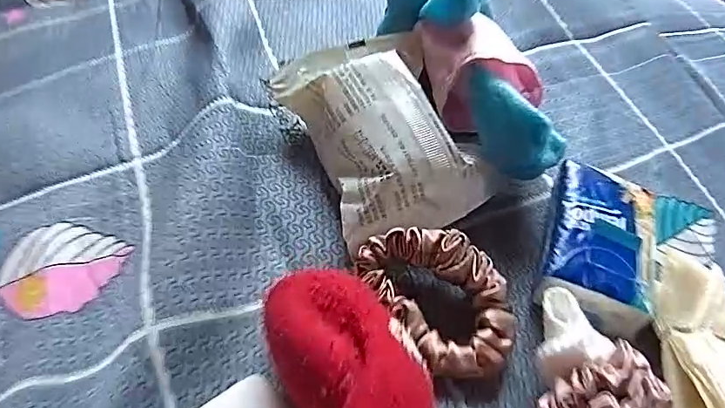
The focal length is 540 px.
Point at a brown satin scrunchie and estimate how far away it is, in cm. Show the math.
Pixel: (446, 253)
Opposite edges: (396, 229), (501, 371)
Size in the image = √((501 - 396)² + (371 - 229)²) = 177 px
Physical size ≈ 7.1 cm
Depth = focal length × physical size / size in the image = 540 × 7.1 / 177 = 21.7 cm
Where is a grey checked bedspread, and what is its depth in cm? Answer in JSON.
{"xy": [97, 112], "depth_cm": 27.2}
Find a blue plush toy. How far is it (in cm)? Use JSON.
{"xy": [479, 72], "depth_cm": 22.8}
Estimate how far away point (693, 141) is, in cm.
30.1
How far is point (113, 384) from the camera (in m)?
0.192
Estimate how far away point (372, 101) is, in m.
0.234
